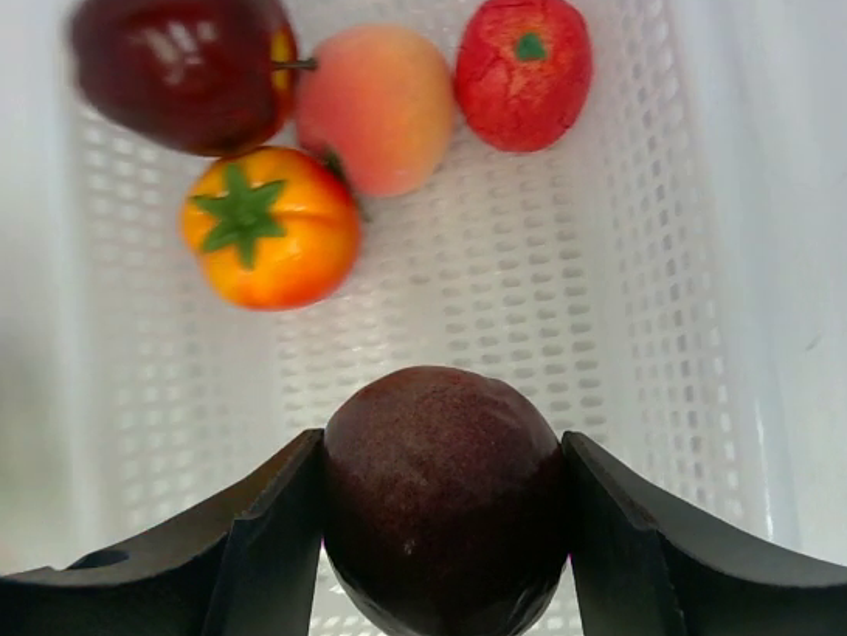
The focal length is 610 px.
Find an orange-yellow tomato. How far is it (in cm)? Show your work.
Pixel: (270, 222)
Edge pixels: (202, 263), (348, 190)
Apparent size = √((348 - 202)² + (263 - 190)²) = 163 px
Real size ≈ 7.3 cm
Distance = focal length × real size / apparent size = 610 × 7.3 / 163 = 27.3 cm
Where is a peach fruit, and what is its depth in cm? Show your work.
Pixel: (374, 112)
Edge pixels: (313, 52), (442, 155)
Apparent size = √((442 - 313)² + (155 - 52)²) = 165 px
Real size ≈ 6.9 cm
Distance = focal length × real size / apparent size = 610 × 6.9 / 165 = 25.5 cm
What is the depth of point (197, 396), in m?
0.312
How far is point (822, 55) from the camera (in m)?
0.291
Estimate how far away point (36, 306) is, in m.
0.366
